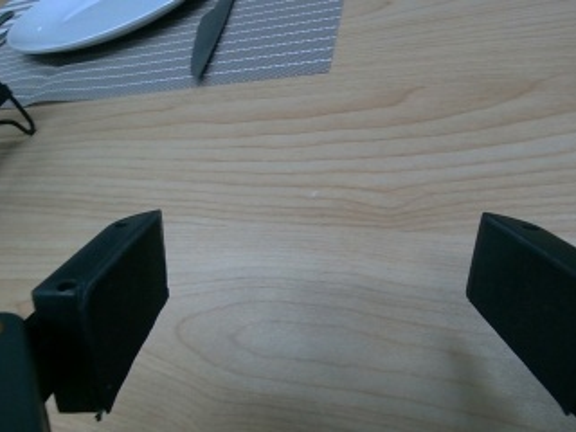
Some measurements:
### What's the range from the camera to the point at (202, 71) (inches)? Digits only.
9.6

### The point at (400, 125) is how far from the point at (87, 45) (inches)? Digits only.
9.8

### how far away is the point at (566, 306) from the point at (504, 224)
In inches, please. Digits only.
0.9

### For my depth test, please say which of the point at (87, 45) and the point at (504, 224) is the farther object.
point at (87, 45)

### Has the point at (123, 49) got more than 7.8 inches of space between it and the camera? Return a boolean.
true

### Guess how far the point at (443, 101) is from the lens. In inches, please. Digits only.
7.0

